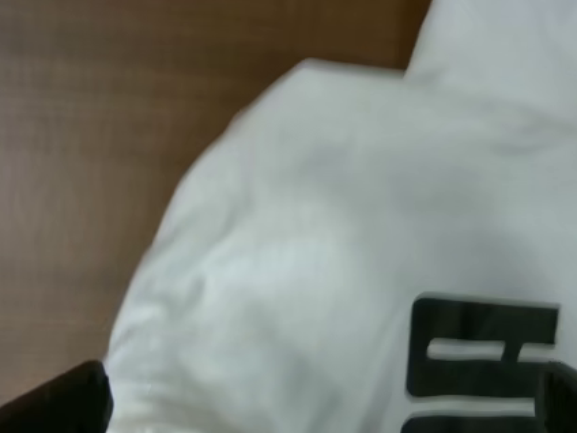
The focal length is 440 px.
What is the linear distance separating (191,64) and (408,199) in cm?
11.5

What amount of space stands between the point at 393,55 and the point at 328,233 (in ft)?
0.301

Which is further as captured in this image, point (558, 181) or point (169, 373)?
point (558, 181)

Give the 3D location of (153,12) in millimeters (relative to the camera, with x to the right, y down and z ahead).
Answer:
(-57, -86, 193)

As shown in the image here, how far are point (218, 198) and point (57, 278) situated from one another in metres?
0.072

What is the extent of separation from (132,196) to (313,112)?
8.7cm

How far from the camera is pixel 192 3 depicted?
195 millimetres

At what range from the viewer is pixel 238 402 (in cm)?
19.3

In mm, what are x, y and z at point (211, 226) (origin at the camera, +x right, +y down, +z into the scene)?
(-32, 4, 193)

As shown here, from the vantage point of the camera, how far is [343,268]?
0.655 ft

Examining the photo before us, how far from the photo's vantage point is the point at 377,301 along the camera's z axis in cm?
20.2

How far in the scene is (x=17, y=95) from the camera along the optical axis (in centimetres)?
18.5

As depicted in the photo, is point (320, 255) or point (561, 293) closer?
point (320, 255)

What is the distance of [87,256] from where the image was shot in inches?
7.41

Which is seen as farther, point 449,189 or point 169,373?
point 449,189

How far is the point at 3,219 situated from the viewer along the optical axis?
0.603 feet

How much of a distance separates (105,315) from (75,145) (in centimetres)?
7.1

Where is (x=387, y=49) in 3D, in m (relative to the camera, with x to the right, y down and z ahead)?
(0.047, -0.080, 0.209)

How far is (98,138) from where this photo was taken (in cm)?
18.9

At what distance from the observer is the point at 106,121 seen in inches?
7.49

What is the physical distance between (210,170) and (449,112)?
0.119 m
